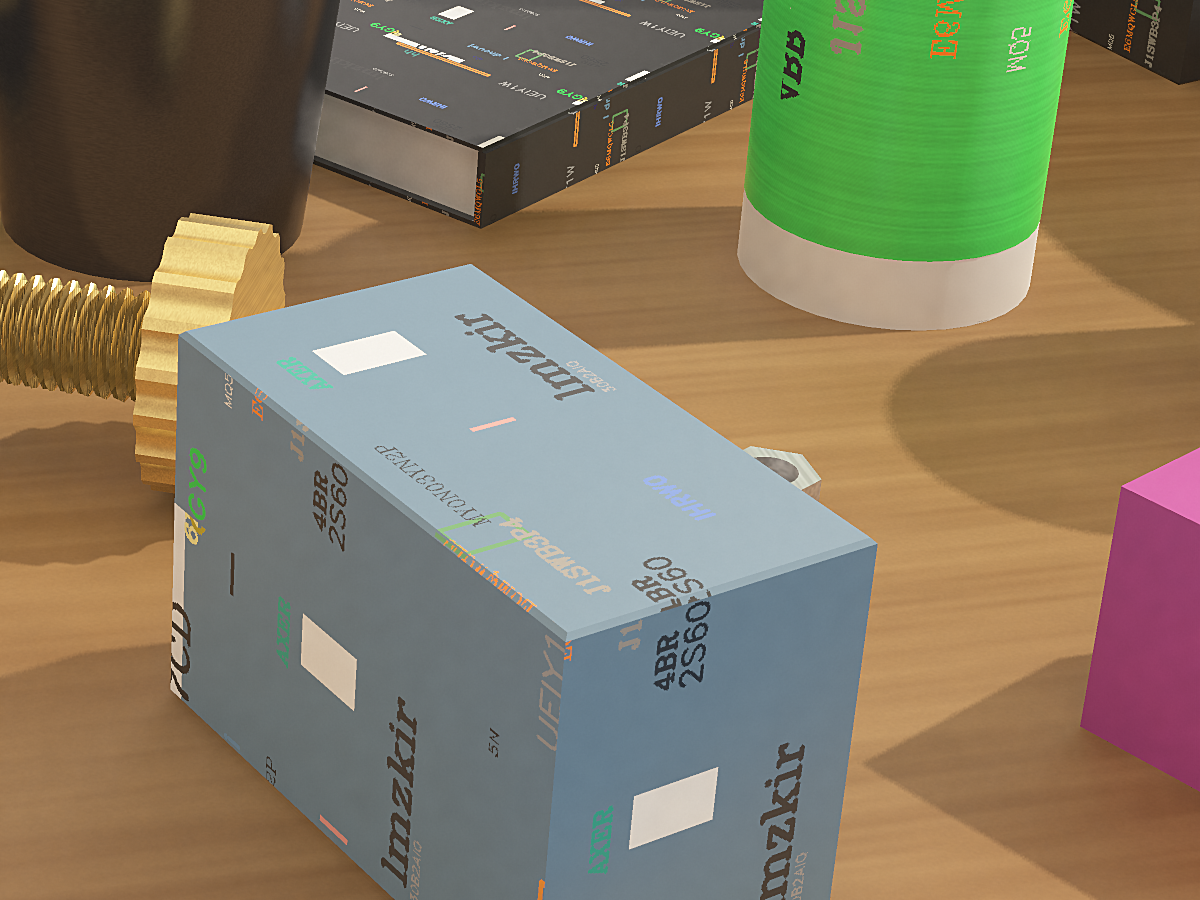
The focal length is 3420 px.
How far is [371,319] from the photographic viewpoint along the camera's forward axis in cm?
51.5

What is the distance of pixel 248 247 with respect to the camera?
57.5 cm

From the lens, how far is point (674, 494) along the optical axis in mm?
475

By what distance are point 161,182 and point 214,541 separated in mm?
156

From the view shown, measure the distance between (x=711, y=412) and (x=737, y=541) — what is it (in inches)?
6.79

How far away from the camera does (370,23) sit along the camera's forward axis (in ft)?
2.449

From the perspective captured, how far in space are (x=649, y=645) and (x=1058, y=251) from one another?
0.935 feet

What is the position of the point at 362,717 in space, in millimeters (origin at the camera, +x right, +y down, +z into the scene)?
(-34, 38, 488)

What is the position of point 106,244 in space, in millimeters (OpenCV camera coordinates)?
(-95, -40, 661)

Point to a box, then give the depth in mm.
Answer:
[508,606], 449 mm

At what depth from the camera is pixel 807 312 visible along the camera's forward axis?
2.220 feet

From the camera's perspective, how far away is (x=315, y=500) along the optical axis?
48.5 centimetres

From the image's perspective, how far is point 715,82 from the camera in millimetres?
756

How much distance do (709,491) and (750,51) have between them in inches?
11.95

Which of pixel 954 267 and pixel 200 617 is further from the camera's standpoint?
pixel 954 267

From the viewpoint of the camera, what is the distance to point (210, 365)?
501 mm

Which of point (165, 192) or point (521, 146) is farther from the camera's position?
point (521, 146)
